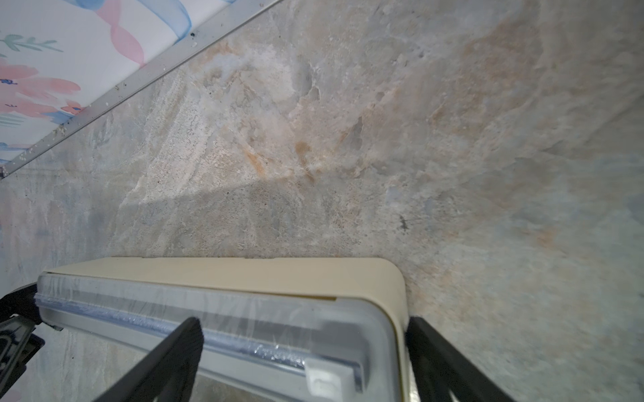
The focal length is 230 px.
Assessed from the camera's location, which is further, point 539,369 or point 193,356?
point 539,369

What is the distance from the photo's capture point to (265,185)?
0.180m

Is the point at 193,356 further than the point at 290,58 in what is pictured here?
No

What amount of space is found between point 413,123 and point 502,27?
0.057 meters

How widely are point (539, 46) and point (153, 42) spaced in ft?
1.036

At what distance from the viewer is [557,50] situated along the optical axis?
106mm

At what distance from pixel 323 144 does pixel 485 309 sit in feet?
0.429

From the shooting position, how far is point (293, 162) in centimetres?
16.9

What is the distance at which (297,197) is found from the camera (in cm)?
16.9

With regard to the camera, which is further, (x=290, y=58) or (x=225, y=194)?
(x=225, y=194)

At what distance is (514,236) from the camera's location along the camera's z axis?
0.115 metres

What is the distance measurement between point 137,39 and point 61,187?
0.267m

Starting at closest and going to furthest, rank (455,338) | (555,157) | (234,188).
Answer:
1. (555,157)
2. (455,338)
3. (234,188)

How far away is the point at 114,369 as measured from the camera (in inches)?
11.68

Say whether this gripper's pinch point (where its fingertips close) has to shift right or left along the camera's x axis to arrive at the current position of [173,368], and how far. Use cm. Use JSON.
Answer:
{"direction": "left", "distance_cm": 4.6}

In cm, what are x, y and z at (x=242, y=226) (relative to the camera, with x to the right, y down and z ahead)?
(-5.6, 2.1, 19.2)

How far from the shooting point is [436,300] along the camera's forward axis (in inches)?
5.18

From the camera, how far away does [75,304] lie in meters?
0.196

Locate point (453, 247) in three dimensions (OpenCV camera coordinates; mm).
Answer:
(82, 24, 127)

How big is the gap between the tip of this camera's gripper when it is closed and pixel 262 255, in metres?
0.097

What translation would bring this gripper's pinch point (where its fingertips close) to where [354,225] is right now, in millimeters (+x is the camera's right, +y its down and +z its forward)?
(30, -35, 56)

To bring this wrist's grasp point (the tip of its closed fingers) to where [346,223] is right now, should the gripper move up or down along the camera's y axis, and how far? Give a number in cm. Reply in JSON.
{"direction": "up", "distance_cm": 3.7}

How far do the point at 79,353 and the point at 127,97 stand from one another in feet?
1.195

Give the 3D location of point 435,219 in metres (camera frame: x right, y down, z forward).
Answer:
(0.074, 0.010, 0.130)

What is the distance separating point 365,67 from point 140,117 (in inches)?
9.59

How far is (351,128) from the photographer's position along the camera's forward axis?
5.87 inches

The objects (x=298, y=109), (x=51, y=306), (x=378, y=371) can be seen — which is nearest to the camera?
(x=378, y=371)
